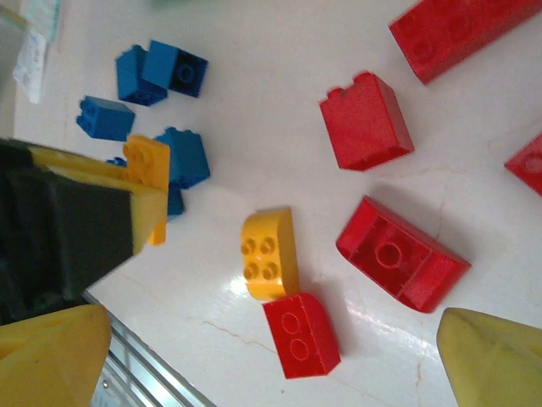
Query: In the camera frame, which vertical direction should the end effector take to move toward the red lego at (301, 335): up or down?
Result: down
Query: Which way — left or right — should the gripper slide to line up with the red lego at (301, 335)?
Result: right
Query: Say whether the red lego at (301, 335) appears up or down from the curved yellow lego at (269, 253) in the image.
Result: down
